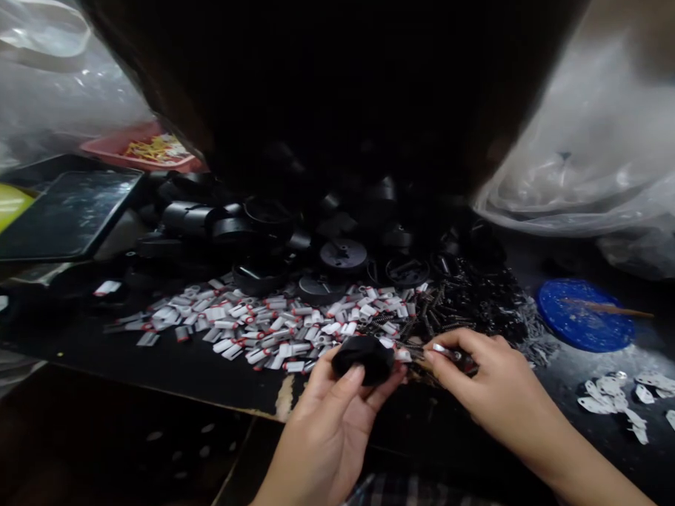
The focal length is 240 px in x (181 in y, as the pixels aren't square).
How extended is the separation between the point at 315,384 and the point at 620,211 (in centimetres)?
41.7

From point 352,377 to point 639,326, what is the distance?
0.385 meters

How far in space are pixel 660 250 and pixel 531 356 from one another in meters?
0.296

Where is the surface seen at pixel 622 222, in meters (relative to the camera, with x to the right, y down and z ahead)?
(0.360, -0.053, 0.225)

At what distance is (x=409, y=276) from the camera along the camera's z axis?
0.897 feet

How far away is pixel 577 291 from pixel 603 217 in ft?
0.472

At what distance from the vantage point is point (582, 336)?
0.752 ft

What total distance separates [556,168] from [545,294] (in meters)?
0.235

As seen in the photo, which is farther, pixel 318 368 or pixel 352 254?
pixel 352 254

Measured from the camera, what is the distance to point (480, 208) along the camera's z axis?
0.309 m

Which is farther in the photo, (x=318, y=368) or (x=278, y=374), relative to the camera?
(x=278, y=374)

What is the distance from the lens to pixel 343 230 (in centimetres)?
29.1

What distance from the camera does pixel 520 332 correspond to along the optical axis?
0.776ft

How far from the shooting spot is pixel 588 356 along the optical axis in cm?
21.9

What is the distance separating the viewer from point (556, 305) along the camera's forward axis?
0.253m

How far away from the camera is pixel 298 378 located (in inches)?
9.76

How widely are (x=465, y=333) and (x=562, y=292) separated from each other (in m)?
0.219

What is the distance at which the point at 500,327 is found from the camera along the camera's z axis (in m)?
0.241

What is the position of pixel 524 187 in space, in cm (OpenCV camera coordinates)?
(25.1, -12.2, 27.3)

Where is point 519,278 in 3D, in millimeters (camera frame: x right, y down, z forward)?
(264, 51, 298)
